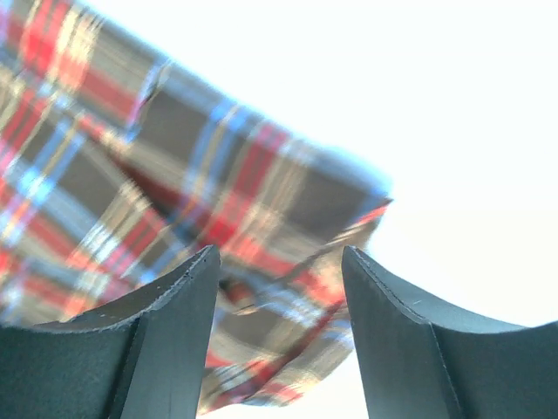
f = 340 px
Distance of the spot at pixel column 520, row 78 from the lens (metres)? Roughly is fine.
roughly 0.20 metres

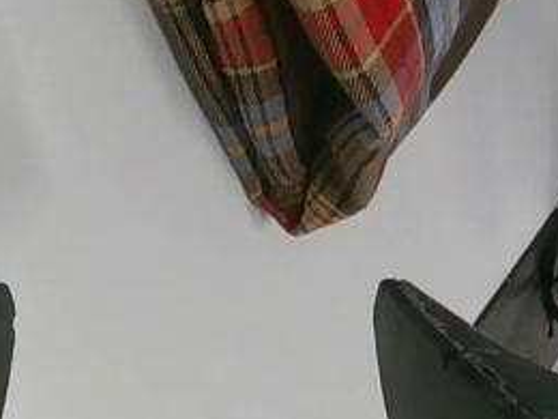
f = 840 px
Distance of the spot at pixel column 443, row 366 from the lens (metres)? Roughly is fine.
roughly 0.11 metres

